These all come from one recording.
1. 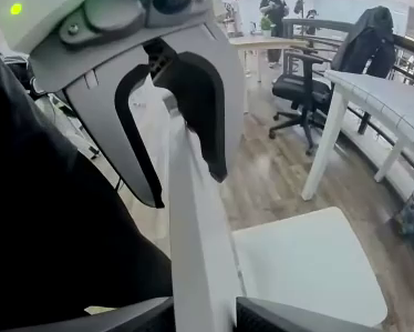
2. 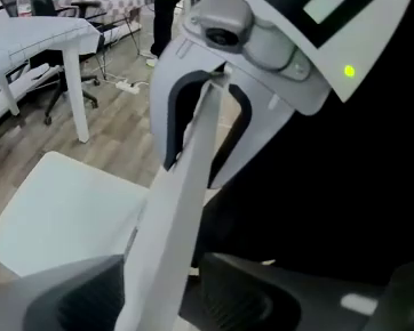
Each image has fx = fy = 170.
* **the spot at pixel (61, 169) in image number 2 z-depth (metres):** 0.41
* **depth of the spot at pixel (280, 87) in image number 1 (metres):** 1.27
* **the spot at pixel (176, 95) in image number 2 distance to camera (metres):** 0.12
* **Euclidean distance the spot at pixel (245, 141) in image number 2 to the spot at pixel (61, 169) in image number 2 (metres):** 0.55
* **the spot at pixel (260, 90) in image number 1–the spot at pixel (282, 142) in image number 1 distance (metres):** 1.42
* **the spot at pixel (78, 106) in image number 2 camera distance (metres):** 0.75
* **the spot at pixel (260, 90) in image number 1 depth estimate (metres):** 2.53
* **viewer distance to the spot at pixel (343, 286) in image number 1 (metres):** 0.29
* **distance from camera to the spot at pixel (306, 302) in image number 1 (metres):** 0.28
